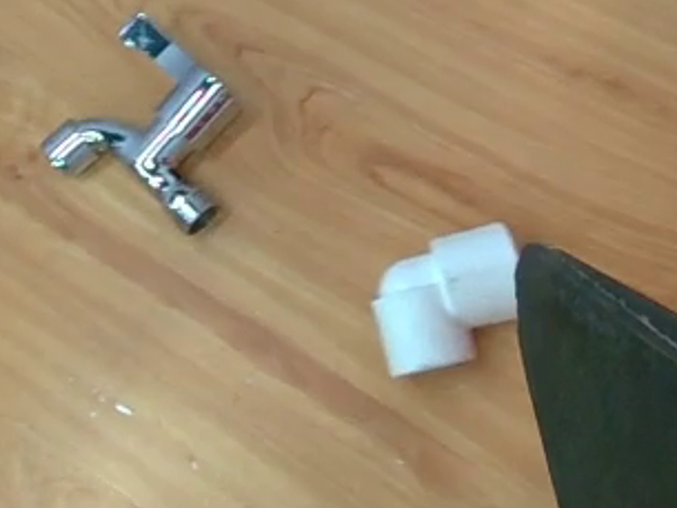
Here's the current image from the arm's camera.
**Question:** From where the camera stands, is the spot at [620, 502] or the spot at [21, 296] closer?
**Answer:** spot at [620, 502]

**Question:** The spot at [629, 324] — depth in centimeters? Number only.
**Answer:** 11.0

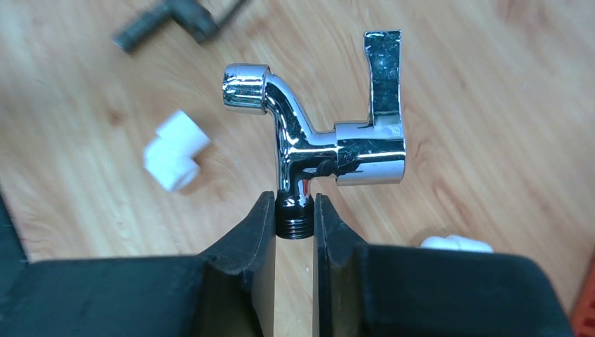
**Question:** From where the camera stands, is the spot at [147, 303] or the spot at [85, 89] closer?
**Answer:** spot at [147, 303]

**Question:** The spot at [454, 79] — depth in centimeters? Number only.
**Answer:** 31.1

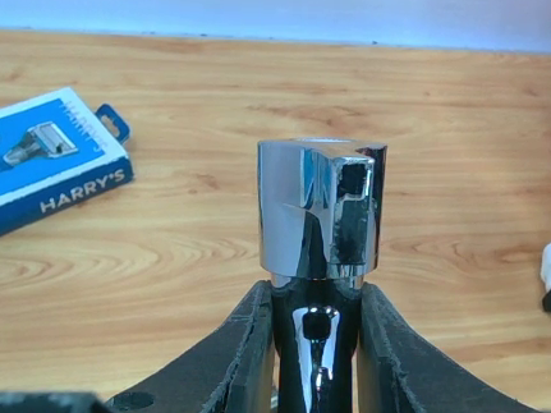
**Question:** From where the camera stands, is the spot at [422, 63] or the spot at [458, 278] closer?
**Answer:** spot at [458, 278]

**Question:** The spot at [441, 357] — depth in centimeters? Number only.
**Answer:** 9.4

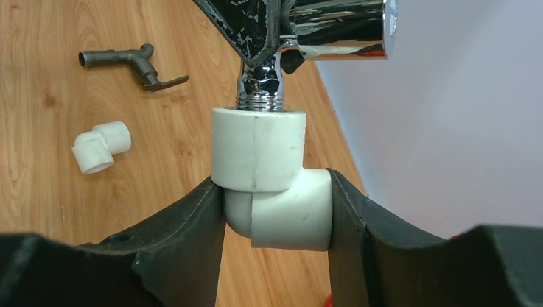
**Question:** From where the camera stands, is the spot at [278, 231] or the spot at [230, 85] closer?
**Answer:** spot at [278, 231]

**Question:** The spot at [463, 162] — depth in centimeters? Number only.
**Answer:** 61.0

